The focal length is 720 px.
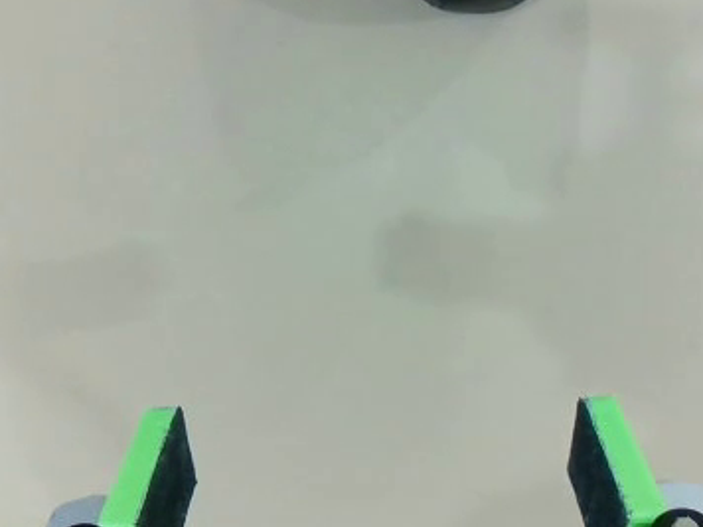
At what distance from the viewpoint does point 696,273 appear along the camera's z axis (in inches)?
11.93

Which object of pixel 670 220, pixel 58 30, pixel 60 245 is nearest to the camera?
pixel 670 220

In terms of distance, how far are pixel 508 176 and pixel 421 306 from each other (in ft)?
0.234

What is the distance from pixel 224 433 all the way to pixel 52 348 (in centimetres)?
10.5

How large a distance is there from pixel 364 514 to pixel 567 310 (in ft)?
0.488

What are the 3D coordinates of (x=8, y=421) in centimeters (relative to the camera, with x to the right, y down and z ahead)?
(-20.2, 9.6, 38.8)

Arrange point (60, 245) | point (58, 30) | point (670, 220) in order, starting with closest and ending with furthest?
point (670, 220) → point (58, 30) → point (60, 245)

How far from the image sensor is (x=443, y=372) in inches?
13.15

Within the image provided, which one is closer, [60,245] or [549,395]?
[549,395]

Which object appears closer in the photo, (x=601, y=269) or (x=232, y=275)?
(x=601, y=269)

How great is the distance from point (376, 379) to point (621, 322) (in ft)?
0.387

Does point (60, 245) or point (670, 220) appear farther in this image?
point (60, 245)

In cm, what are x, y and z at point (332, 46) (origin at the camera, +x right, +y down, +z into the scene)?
(-0.9, -9.5, 30.6)

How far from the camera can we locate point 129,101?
0.328 meters

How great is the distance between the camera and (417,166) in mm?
313

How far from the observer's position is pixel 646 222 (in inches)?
11.87

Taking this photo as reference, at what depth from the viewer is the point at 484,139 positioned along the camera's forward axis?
30.5cm

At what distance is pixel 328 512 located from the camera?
364 mm

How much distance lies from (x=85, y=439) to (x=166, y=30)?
22.6 cm

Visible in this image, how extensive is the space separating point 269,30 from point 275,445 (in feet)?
0.665

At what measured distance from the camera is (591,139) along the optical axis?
11.69 inches

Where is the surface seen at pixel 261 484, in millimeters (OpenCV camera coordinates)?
(-47, 117, 366)

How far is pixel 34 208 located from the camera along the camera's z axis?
35.1 centimetres
